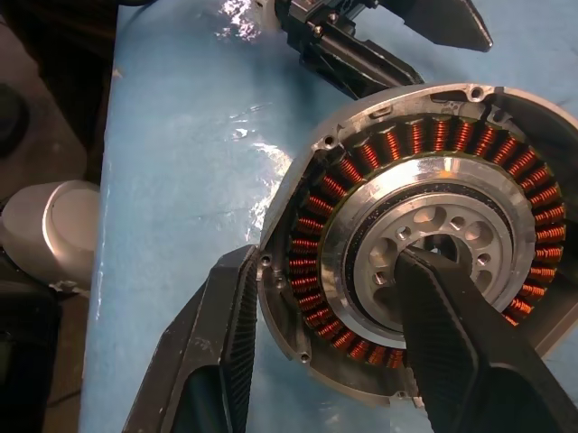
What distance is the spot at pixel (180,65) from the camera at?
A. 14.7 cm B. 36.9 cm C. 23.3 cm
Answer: C. 23.3 cm
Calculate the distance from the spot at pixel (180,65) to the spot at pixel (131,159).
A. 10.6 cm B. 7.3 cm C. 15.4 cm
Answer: B. 7.3 cm
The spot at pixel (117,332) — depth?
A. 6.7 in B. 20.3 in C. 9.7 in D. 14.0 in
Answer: A. 6.7 in
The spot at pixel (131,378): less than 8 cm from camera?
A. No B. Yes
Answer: A. No
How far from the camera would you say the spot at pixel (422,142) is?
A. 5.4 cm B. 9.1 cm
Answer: B. 9.1 cm
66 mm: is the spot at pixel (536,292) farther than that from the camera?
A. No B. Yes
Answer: B. Yes
